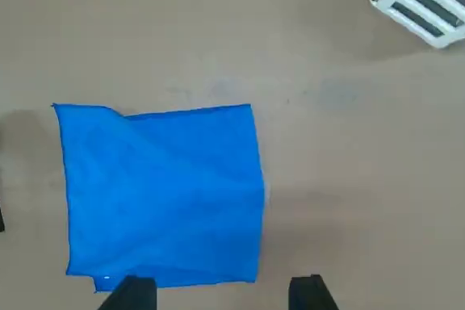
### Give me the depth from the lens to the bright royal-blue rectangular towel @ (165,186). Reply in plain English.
60.0 cm or so.

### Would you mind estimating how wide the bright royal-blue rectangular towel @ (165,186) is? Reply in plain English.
38.6 cm wide.

